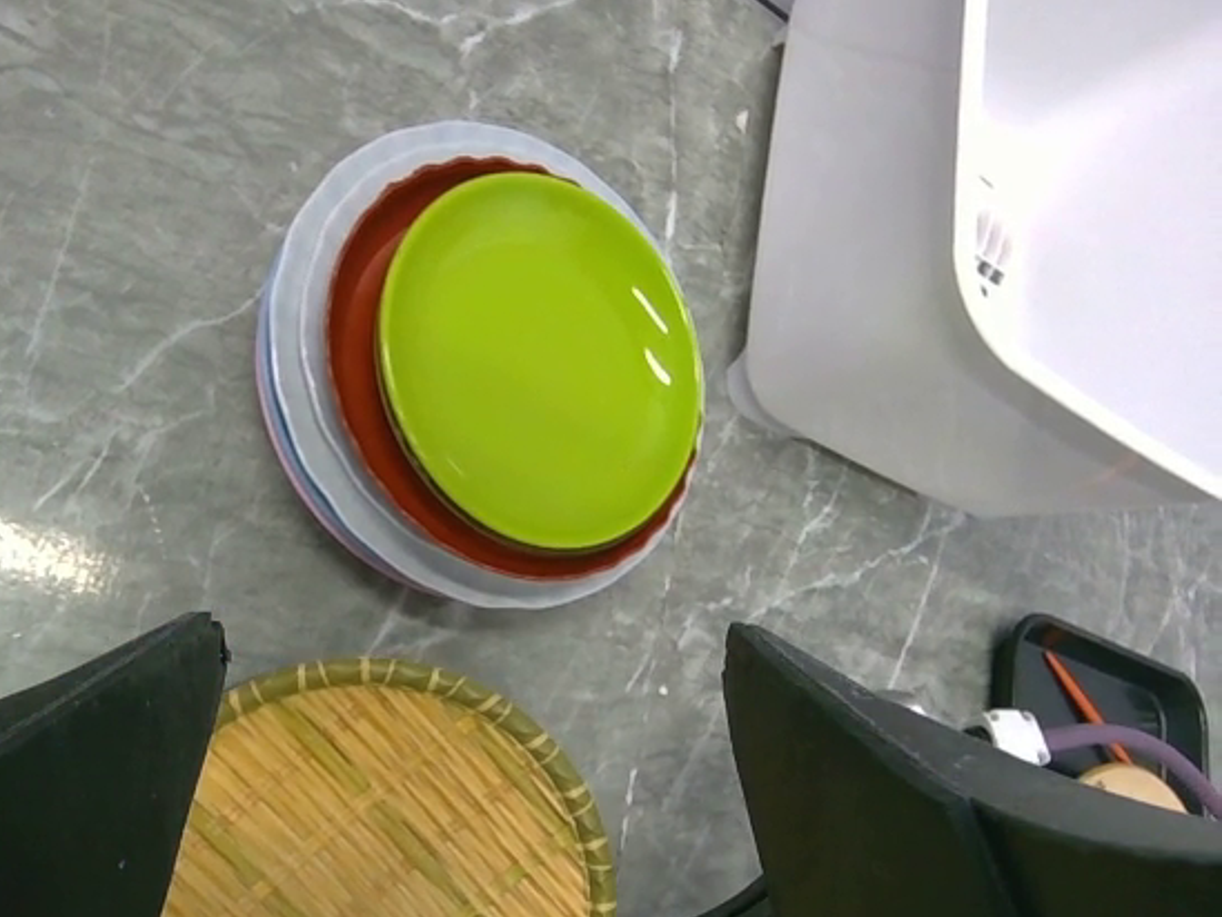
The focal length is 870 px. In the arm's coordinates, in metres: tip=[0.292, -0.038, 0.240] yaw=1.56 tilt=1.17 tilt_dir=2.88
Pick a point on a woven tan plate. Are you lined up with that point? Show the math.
Woven tan plate: pixel (392, 853)
Going straight down, the gripper lands at: (210, 686)
Gap right in the image ≈ 0.054 m
Gap up in the image ≈ -0.057 m
Image right, in the arm's axes = (cos(yaw), sin(yaw)) = (cos(1.56), sin(1.56)) = (0.011, 1.000)
Image up, in the arm's axes = (-sin(yaw), cos(yaw)) = (-1.000, 0.011)
Move = gap right × image right + gap up × image up = 0.054 × (0.011, 1.000) + (-0.057) × (-1.000, 0.011) = (0.058, 0.053) m
Goal = tip + move = (0.292, -0.038) + (0.058, 0.053) = (0.350, 0.015) m
Distance to move = √(0.058² + 0.053²) = 0.079 m
Lined up (within 0.02 m)? 0.079 ≥ 0.02, so no
